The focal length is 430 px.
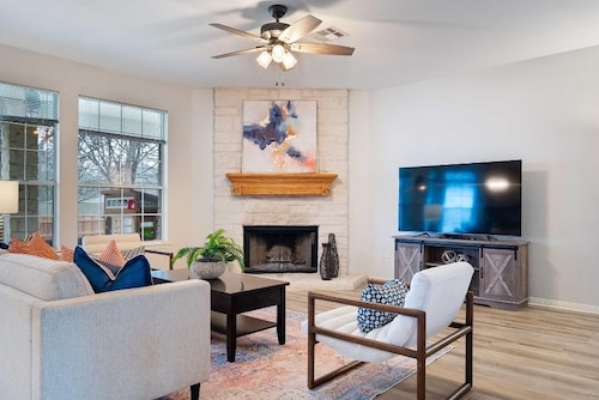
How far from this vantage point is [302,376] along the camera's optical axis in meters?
2.83

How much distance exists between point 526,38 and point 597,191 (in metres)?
1.80

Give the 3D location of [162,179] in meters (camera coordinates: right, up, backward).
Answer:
(-2.00, 0.30, -6.15)

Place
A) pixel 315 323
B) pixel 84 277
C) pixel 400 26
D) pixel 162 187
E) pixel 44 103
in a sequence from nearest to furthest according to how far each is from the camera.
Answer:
1. pixel 84 277
2. pixel 315 323
3. pixel 400 26
4. pixel 44 103
5. pixel 162 187

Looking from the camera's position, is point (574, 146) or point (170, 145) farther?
point (170, 145)

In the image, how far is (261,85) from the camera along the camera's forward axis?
20.3 feet

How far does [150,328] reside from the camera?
2081mm

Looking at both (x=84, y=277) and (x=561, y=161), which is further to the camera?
(x=561, y=161)

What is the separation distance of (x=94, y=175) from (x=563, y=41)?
5.63 meters

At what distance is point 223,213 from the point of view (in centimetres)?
633

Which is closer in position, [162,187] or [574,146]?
[574,146]

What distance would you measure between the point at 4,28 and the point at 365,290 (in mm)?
4236

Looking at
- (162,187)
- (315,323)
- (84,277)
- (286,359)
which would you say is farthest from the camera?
(162,187)

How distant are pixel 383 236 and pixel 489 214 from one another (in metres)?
1.66

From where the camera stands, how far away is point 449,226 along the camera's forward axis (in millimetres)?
5411

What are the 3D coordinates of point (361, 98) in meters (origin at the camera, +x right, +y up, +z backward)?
(0.93, 1.53, -6.52)

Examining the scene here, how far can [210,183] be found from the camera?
6388 mm

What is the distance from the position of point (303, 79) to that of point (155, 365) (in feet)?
15.1

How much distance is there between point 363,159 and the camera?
6.53 meters

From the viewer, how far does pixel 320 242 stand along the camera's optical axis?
21.0ft

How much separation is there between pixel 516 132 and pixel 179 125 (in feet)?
14.8

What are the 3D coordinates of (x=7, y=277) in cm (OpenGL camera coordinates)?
(-149, -40, -212)

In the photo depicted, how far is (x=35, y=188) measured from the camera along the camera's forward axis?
482 centimetres
